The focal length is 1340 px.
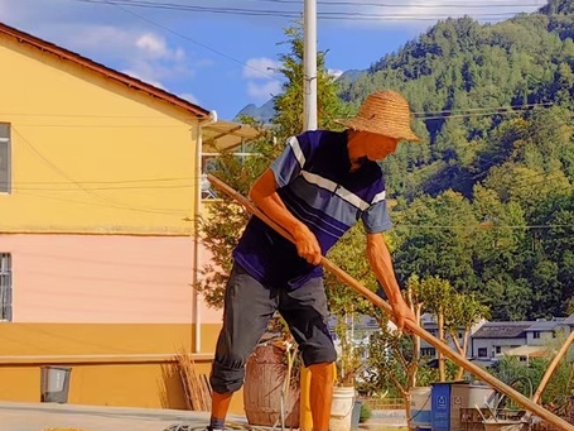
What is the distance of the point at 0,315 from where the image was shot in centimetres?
2364

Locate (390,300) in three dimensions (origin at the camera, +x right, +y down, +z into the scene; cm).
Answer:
(54, 44, 699)

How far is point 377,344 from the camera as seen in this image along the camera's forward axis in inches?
841

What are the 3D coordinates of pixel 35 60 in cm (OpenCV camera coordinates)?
(-445, -275, 2447)

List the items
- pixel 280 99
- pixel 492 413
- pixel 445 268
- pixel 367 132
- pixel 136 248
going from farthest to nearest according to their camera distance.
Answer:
1. pixel 445 268
2. pixel 136 248
3. pixel 280 99
4. pixel 492 413
5. pixel 367 132

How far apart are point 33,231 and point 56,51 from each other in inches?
129

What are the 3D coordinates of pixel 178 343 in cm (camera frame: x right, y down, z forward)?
(-191, 226, 2394)

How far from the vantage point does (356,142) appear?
676cm

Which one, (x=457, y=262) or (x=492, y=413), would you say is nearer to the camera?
(x=492, y=413)

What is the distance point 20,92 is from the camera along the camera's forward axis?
79.6 ft

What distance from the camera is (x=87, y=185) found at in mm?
24156

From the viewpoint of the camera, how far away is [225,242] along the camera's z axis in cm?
2031

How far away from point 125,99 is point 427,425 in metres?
11.6

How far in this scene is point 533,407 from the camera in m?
7.50

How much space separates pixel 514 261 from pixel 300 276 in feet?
240

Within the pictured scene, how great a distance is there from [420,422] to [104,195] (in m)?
10.1

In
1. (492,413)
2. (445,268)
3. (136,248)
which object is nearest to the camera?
(492,413)

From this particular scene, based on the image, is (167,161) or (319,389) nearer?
(319,389)

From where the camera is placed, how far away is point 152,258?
24.4 metres

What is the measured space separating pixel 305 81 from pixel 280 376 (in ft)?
9.88

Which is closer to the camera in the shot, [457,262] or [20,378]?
[20,378]

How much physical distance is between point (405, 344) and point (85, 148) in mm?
6657

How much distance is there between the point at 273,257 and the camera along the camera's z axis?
22.8 ft
